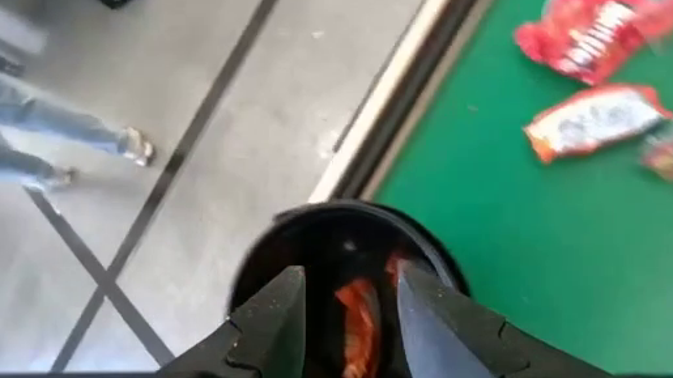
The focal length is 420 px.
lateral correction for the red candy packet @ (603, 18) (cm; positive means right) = 19
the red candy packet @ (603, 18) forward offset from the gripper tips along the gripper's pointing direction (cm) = 23
